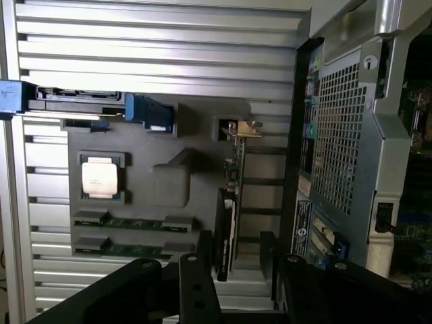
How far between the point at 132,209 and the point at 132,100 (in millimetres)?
210

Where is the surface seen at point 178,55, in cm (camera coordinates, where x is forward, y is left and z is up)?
(31.5, 4.3, 13.1)

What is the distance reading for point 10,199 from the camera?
0.342 meters

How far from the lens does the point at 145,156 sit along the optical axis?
0.328 metres

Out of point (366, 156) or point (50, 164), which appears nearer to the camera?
point (366, 156)

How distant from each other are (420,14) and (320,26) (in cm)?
9.1

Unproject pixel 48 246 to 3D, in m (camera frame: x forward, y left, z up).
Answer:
(0.354, 0.224, -0.110)

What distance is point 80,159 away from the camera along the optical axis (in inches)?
12.41

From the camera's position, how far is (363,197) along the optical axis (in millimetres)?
175

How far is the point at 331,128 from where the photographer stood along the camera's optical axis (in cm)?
23.4

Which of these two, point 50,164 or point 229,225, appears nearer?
point 229,225

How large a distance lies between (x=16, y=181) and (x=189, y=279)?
35.7 cm

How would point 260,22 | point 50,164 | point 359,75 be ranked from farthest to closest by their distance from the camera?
point 50,164, point 260,22, point 359,75

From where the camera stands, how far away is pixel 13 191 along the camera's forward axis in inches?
13.55

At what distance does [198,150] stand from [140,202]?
0.099 m

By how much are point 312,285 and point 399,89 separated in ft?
0.480

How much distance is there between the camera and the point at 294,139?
31.0cm

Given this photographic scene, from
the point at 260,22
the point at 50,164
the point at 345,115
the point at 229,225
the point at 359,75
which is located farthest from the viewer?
the point at 50,164

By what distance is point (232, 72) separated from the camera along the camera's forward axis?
318 mm

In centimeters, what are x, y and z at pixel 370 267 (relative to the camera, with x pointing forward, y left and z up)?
(16.9, -9.9, -6.6)

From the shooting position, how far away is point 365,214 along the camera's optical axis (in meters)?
0.172

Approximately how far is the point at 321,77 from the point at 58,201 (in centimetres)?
34.8

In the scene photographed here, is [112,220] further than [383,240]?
Yes
